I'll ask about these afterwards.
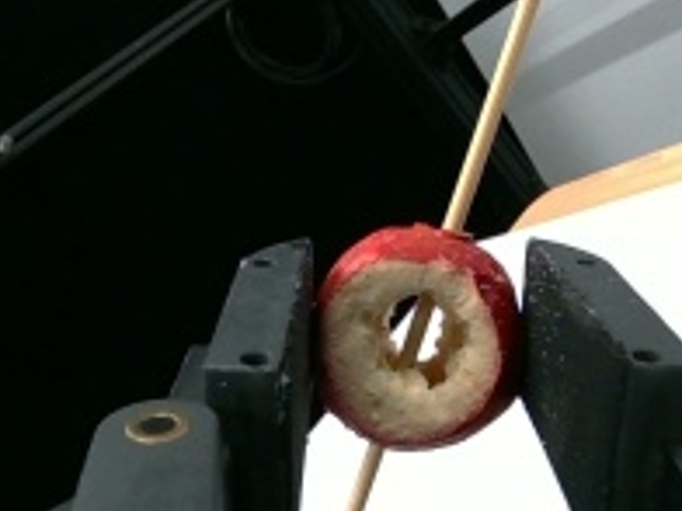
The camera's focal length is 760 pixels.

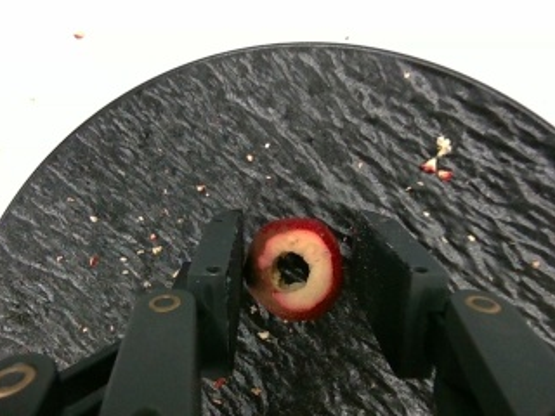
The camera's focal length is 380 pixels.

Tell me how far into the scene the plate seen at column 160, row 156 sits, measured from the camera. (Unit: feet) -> 0.4
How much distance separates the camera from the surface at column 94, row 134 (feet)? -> 0.4
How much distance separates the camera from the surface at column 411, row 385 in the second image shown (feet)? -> 0.4
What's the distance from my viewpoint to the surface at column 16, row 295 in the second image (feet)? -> 0.4
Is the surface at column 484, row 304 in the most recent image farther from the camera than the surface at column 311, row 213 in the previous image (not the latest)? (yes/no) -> no
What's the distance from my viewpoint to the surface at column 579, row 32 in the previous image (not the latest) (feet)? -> 5.0
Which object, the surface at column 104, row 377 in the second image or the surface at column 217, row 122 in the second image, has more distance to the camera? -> surface at column 217, row 122 in the second image
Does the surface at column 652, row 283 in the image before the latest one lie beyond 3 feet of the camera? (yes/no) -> no
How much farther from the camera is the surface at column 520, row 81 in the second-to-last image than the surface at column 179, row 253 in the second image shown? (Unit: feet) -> 5.1
